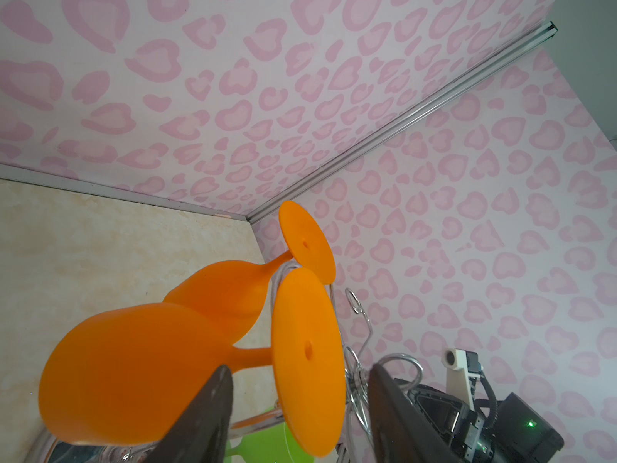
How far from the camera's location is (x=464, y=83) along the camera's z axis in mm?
723

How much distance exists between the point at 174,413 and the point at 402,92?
29.43 inches

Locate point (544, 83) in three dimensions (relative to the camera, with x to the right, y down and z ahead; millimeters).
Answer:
(603, -353, 688)

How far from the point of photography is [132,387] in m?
0.131

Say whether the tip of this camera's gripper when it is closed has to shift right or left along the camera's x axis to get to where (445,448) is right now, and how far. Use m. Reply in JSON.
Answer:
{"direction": "right", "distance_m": 0.036}

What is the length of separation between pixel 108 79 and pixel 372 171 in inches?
26.44

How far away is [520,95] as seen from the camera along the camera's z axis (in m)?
0.704

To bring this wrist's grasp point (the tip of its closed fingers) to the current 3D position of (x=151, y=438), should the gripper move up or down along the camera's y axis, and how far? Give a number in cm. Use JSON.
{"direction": "down", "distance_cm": 5.0}

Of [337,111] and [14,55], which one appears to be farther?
[337,111]

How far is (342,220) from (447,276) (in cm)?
33.2

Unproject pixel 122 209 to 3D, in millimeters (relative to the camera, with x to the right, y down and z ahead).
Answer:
(-338, -37, 454)

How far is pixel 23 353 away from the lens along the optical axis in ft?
0.881

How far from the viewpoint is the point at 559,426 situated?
0.648 meters

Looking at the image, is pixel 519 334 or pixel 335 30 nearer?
pixel 335 30

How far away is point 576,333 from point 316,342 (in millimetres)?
846

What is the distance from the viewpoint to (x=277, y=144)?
2.016 feet

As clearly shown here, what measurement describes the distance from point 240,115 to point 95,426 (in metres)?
0.456

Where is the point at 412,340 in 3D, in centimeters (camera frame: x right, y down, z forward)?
(29.8, 29.5, 76.1)

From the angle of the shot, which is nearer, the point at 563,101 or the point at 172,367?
the point at 172,367

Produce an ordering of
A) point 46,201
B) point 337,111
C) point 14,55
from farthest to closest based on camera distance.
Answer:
point 337,111, point 46,201, point 14,55

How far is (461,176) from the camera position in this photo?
74.1cm

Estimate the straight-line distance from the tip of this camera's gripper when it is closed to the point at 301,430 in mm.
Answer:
18

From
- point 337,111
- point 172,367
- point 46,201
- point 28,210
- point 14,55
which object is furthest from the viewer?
point 337,111

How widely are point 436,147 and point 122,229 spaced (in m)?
0.795

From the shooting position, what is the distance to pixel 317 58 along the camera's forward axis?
451 millimetres

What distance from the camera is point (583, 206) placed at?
2.169ft

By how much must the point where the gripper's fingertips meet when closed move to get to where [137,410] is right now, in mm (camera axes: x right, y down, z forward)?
(-83, 35, 35)
